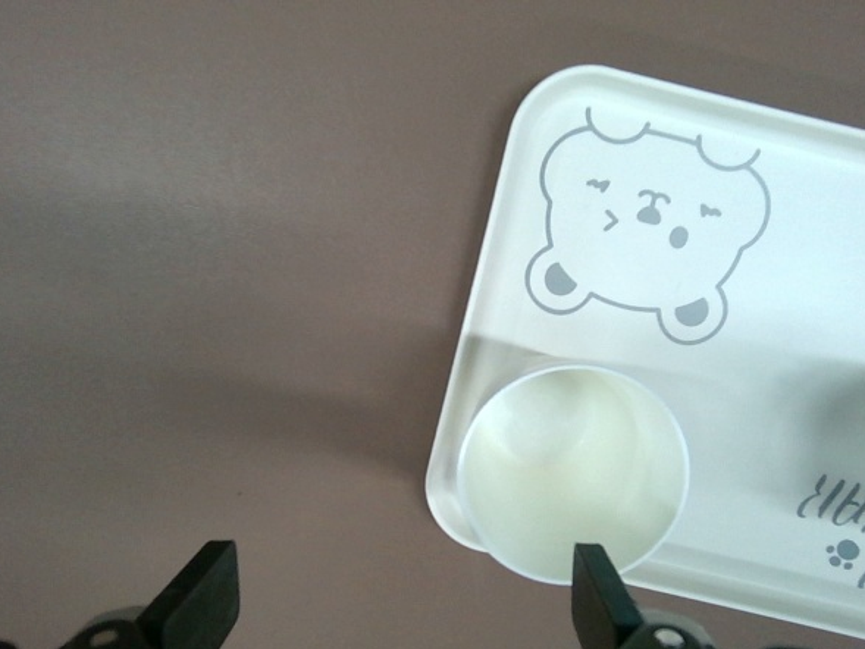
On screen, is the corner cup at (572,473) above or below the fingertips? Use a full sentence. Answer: The corner cup at (572,473) appears above the fingertips in the camera image.
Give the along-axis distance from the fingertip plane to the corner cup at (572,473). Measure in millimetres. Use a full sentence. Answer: To be level with the corner cup at (572,473), the gripper must still advance 103 mm.
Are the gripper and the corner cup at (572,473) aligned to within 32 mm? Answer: No
